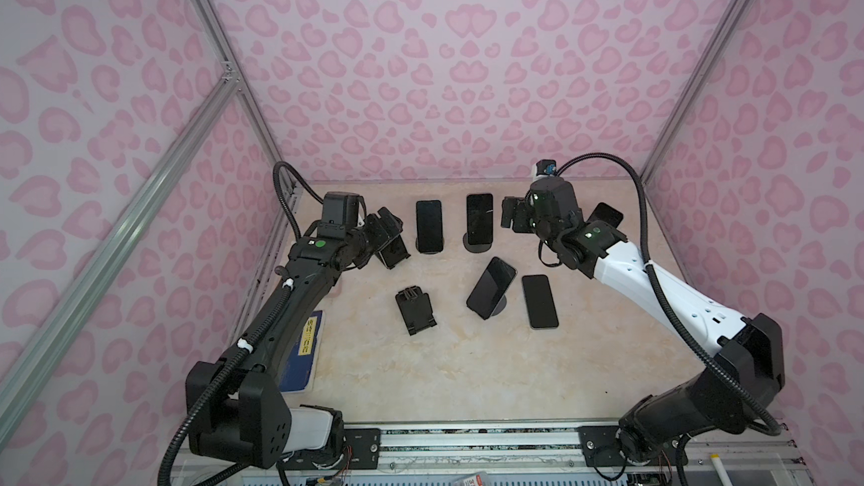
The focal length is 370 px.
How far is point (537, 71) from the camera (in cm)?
98.5
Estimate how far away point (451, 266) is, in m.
1.029
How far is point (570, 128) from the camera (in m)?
1.115
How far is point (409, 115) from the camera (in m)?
1.078
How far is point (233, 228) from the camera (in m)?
0.978
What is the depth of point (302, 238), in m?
0.595
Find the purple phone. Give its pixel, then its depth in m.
(540, 304), 0.947 m
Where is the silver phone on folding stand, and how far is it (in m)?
(429, 232), 0.999 m
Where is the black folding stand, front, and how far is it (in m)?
(414, 304), 0.864 m
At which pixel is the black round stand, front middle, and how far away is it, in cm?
(495, 313), 90.0 cm
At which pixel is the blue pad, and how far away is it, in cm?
(298, 379), 82.5 cm
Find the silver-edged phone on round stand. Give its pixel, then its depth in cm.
(481, 203), 98.2 cm
